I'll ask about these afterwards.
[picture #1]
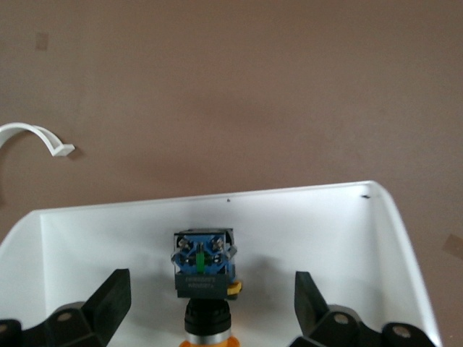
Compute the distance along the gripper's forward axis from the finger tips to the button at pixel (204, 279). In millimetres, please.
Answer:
6 mm
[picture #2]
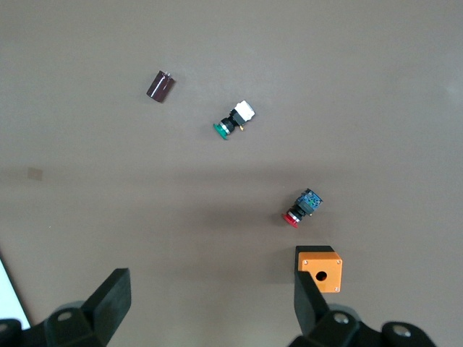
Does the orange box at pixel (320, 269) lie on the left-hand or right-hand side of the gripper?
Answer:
right
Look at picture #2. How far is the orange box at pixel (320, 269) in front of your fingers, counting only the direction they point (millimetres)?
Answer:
357 mm
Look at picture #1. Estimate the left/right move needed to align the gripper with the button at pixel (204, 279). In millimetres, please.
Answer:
left: 6 mm
